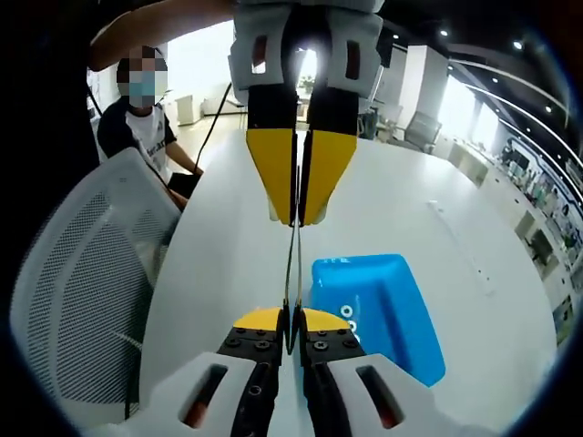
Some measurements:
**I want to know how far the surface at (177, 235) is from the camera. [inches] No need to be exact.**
Somewhere near 11 inches.

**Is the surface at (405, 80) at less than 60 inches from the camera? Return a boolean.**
false

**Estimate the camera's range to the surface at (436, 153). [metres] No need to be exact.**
Roughly 2.24 metres.

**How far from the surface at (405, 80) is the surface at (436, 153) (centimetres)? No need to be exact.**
Best guess: 171 centimetres.

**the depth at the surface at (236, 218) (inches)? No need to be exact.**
12 inches.

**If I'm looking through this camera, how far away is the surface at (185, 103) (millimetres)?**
The depth is 2780 millimetres.

